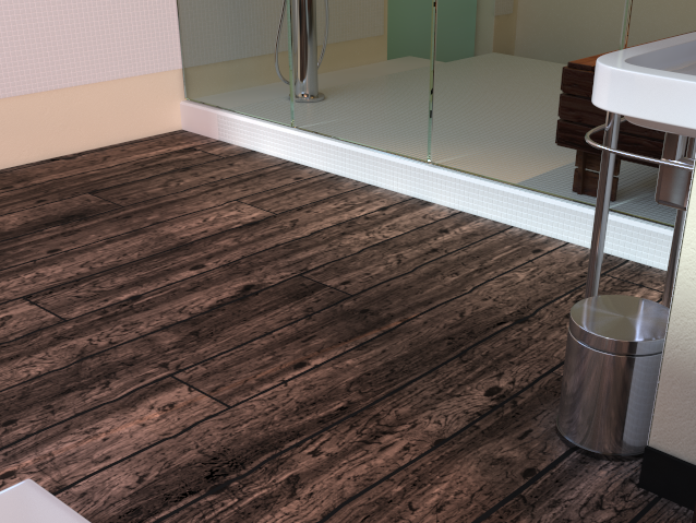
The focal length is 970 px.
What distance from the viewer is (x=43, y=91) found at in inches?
147

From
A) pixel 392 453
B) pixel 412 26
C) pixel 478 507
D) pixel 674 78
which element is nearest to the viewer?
pixel 674 78

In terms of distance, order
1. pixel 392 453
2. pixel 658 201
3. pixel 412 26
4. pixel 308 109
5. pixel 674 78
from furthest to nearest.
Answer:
1. pixel 308 109
2. pixel 412 26
3. pixel 658 201
4. pixel 392 453
5. pixel 674 78

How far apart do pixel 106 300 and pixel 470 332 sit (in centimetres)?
97

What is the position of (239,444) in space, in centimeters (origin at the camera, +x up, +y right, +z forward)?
(-37, -22, 199)

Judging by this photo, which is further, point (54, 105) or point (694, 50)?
point (54, 105)

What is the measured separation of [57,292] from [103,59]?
4.86 ft

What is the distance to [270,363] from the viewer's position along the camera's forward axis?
2.30 meters

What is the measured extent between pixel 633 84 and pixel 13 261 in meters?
1.91

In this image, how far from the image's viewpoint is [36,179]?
141 inches

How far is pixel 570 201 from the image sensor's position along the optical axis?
2982 mm

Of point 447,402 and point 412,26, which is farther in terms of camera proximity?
point 412,26

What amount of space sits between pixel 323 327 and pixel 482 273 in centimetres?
56

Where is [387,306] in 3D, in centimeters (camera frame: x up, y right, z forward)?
(-12, 11, 258)

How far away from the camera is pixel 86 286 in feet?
8.91

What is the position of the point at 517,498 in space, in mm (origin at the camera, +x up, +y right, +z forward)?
(-449, 321, 1809)

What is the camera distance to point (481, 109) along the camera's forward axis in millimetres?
3104

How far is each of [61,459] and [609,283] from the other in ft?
5.06

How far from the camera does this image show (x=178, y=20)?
406cm

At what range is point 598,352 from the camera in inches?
71.4

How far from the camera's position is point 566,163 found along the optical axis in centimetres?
294

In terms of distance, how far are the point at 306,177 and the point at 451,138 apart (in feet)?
2.10
